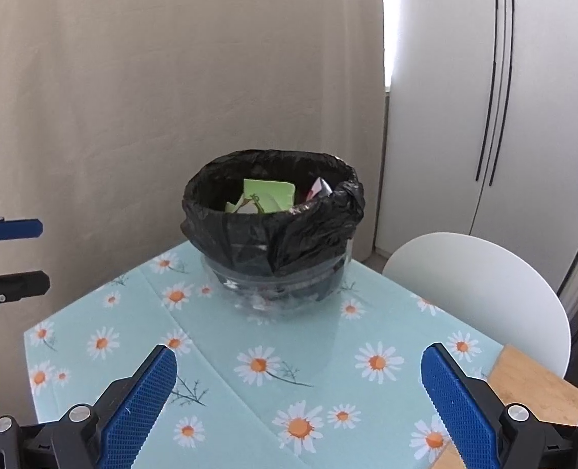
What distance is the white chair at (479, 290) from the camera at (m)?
0.455
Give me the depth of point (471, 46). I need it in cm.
88.7
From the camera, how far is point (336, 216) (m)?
0.347
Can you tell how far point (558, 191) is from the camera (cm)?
84.8
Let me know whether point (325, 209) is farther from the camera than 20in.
nope
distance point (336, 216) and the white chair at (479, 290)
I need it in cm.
31.0
